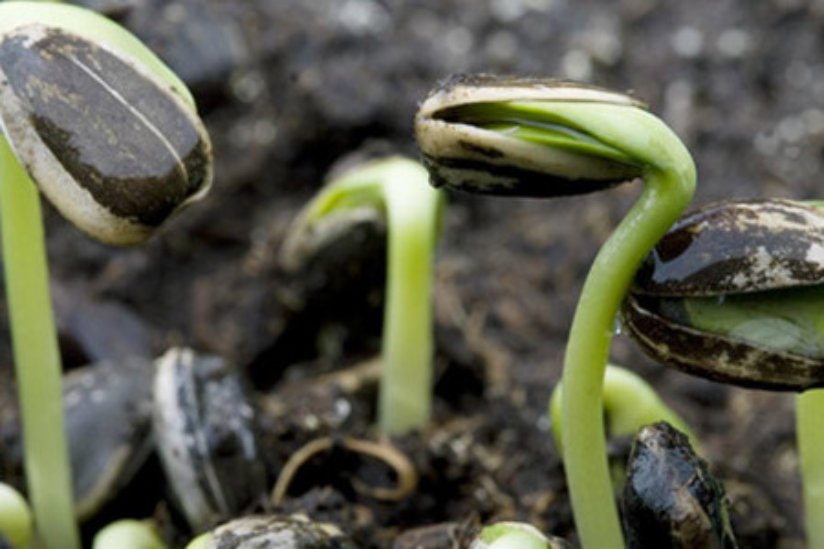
What's the range from the camera to the sprout at (x=403, y=275) (metres)?

0.13 m or so.

Give your best guess for how wide the sprout at (x=403, y=275) is. Report lengths in metres.

My estimate is 0.01 m.

